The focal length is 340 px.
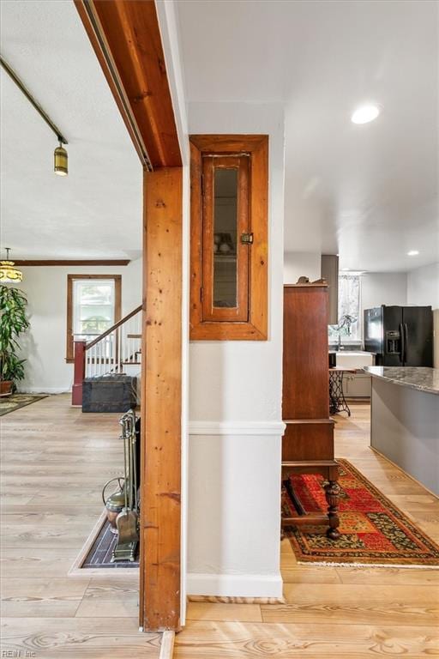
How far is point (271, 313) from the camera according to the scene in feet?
5.63

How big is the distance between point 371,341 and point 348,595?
5177 millimetres

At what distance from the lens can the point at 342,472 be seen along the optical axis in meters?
3.23

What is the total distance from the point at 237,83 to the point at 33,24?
934mm

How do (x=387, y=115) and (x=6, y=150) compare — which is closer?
(x=387, y=115)

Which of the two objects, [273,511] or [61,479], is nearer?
[273,511]

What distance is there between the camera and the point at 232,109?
1.73 metres

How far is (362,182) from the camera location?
2811 mm

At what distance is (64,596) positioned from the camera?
5.59 feet

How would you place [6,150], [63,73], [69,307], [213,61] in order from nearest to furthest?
[213,61], [63,73], [6,150], [69,307]

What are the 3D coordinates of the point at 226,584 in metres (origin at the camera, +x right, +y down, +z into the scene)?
(0.04, 1.27, 1.69)

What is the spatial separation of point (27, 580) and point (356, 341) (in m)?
6.43

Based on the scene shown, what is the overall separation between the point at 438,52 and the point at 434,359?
216 inches

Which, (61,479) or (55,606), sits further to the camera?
(61,479)

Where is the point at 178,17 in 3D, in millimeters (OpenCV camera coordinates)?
(-151, -1156, 1259)

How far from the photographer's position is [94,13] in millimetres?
693

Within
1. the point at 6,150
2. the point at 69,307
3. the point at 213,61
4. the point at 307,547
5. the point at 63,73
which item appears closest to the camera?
the point at 213,61

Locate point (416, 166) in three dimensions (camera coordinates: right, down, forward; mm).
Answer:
(1462, -1214, 2521)

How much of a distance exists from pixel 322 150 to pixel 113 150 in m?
1.59

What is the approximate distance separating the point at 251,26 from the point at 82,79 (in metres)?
1.04

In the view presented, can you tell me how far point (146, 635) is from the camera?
1484 millimetres

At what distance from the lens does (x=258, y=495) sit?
1.70m

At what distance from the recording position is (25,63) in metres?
1.72
